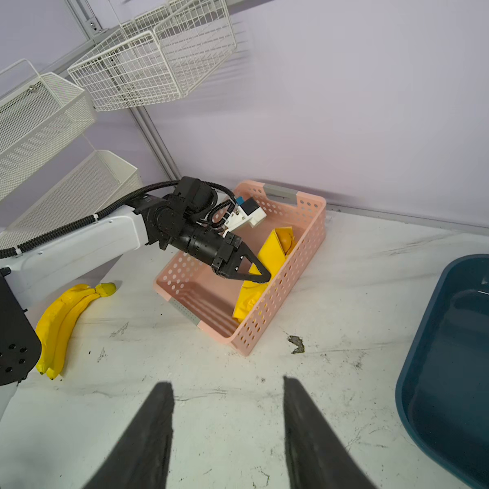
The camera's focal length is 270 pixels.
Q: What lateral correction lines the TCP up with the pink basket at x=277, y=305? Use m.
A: right: 0.097 metres
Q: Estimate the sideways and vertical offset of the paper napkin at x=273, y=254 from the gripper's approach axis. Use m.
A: right: 0.101 metres, down: 0.173 metres
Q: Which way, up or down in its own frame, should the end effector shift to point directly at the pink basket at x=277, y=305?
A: down
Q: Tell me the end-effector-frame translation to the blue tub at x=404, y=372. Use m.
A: right: 0.206 metres, down: 0.176 metres, forward: 0.146 metres
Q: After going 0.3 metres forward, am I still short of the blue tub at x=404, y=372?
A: no
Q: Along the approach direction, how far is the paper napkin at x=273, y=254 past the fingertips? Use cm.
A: 38.7 centimetres
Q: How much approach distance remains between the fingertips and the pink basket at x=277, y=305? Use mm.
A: 305 millimetres
